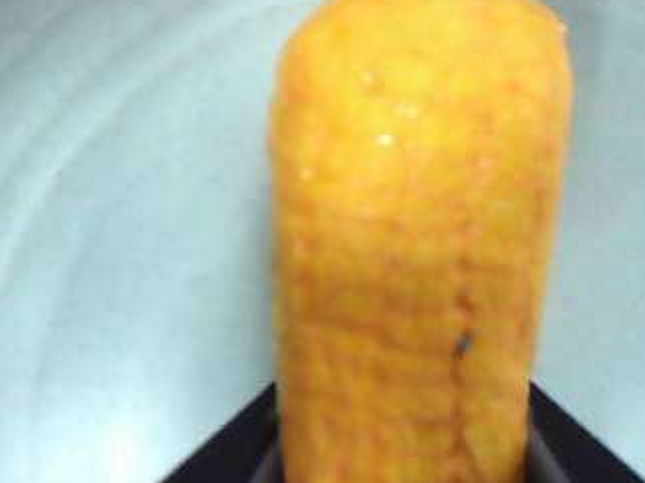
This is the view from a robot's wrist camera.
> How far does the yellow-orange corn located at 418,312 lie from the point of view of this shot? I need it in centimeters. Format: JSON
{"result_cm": 9.8}
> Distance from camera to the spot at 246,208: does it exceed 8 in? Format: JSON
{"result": false}
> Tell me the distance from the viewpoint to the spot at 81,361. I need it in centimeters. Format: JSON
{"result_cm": 14.8}
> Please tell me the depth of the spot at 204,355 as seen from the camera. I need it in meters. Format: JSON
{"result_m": 0.148}
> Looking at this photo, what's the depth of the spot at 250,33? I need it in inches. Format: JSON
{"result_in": 5.5}
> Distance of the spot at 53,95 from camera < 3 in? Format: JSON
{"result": false}
